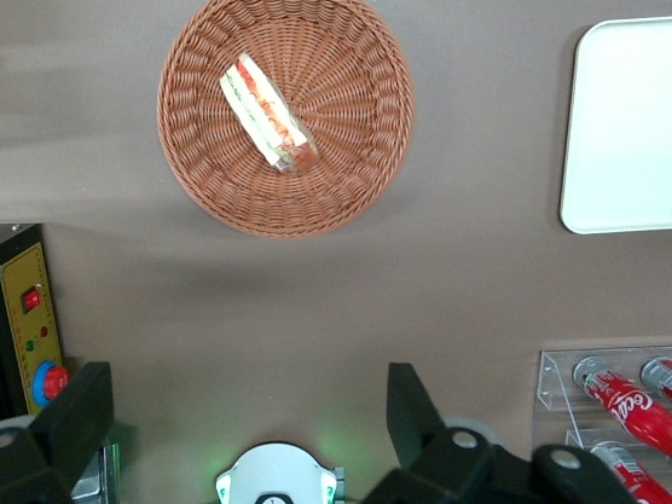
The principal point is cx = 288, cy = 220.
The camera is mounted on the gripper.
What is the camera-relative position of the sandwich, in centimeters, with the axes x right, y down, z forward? (-2.2, -11.1, 49.3)
